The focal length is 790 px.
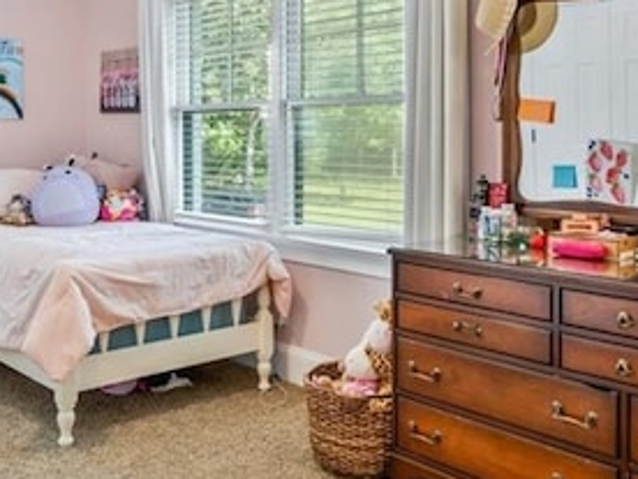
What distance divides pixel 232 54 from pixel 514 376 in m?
2.56

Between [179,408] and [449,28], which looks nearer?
[449,28]

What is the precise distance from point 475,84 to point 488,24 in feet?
0.87

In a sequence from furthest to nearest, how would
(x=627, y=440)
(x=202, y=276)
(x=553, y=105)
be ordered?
(x=202, y=276) → (x=553, y=105) → (x=627, y=440)

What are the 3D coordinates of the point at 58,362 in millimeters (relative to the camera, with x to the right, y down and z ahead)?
(-1004, 464, 3097)

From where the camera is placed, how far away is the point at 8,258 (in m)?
3.50

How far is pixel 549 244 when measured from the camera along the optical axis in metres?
2.60

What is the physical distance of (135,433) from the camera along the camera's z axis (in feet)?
10.9

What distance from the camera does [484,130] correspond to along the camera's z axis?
10.2ft

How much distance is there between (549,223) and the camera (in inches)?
114

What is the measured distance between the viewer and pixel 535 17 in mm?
2876

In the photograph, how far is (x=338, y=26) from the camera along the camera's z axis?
12.1ft

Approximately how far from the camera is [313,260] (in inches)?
152

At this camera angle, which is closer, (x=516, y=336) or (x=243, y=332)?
(x=516, y=336)

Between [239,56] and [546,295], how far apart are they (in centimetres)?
248

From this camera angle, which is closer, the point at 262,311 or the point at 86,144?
the point at 262,311

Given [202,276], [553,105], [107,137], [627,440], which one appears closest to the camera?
[627,440]

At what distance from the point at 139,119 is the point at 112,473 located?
8.29 feet

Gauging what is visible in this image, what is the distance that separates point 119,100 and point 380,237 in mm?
2298

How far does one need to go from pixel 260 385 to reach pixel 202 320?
0.48 metres

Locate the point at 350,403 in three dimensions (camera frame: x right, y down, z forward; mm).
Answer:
(105, 564, 2882)

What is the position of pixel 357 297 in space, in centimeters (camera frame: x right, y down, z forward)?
(17, 25, 369)

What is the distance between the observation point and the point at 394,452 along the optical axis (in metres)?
2.78
